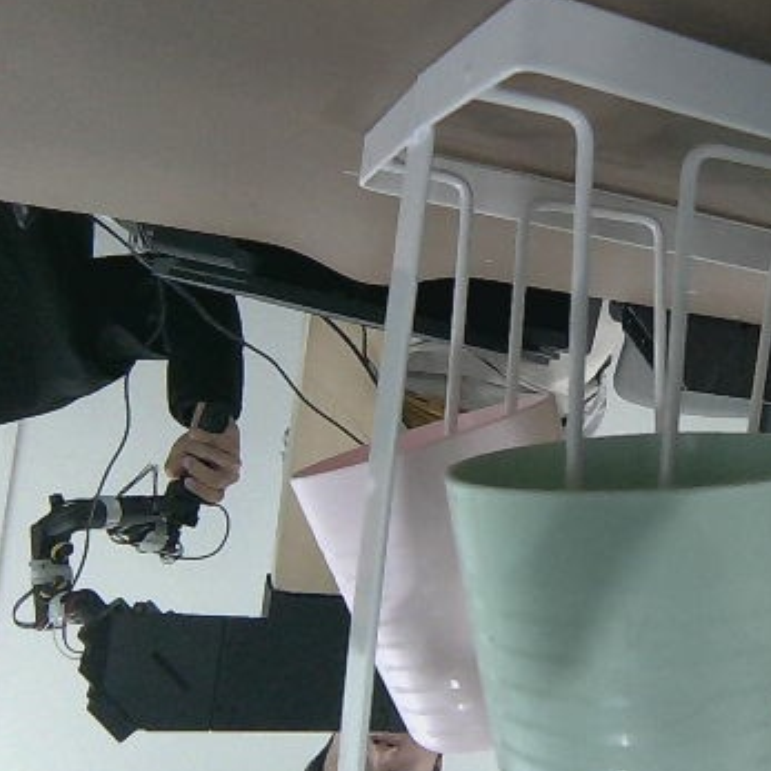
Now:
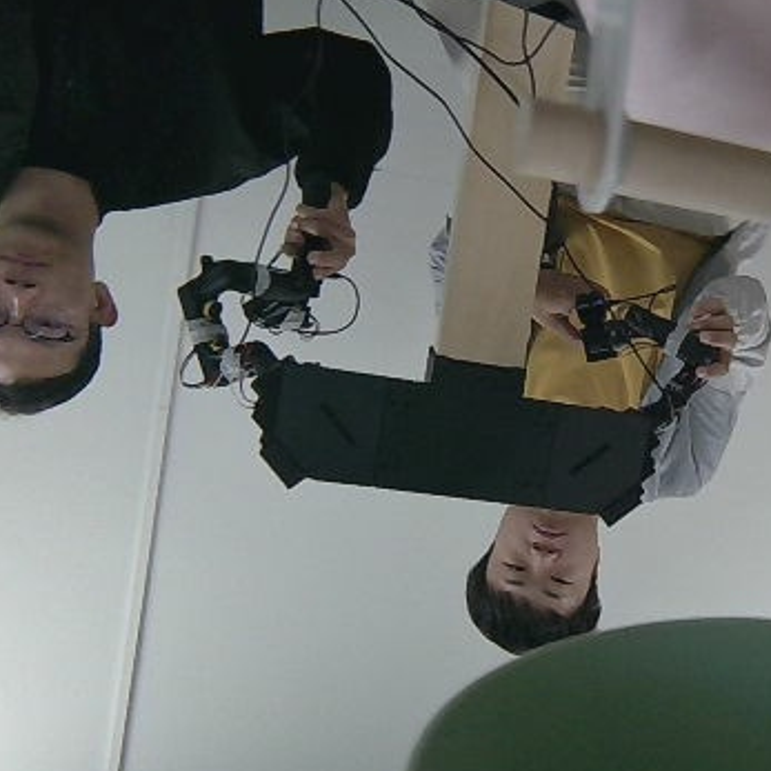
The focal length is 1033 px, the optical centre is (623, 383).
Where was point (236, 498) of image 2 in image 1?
[65, 703]
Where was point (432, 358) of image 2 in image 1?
[268, 591]
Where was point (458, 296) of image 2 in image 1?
[294, 531]
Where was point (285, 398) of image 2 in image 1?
[114, 648]
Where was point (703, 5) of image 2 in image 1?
[437, 646]
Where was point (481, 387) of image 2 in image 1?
[319, 619]
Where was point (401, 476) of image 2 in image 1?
[238, 718]
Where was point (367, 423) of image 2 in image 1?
[202, 666]
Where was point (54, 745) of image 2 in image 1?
out of view
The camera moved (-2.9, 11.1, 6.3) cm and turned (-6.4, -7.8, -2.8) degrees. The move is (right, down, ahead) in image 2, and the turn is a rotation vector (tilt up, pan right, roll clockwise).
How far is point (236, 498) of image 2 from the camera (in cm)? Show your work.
In image 1: (65, 703)
Lens distortion: small
Without the rotation = (65, 703) rotated by (6.4, 7.8, 2.8) degrees = (236, 543)
Parallax in y = 543 - 498 = 45 px
Pixels from centre = 543 - 383 = 160 px
Depth = (focal length * move down - pixels from centre * move ahead) / parallax = (1033 * 11.1 - 160 * 6.3) / 45 = (11466.3 - 1008) / 45 = 10458.3 / 45 = 232.4 cm
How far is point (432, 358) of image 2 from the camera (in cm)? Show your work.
In image 1: (268, 591)
Lens distortion: small
Without the rotation = (268, 591) rotated by (6.4, 7.8, 2.8) degrees = (417, 454)
Parallax in y = 454 - 358 = 96 px
Pixels from centre = 454 - 383 = 71 px
Depth = (focal length * move down - pixels from centre * move ahead) / parallax = (1033 * 11.1 - 71 * 6.3) / 96 = (11466.3 - 447.3) / 96 = 11019 / 96 = 114.8 cm
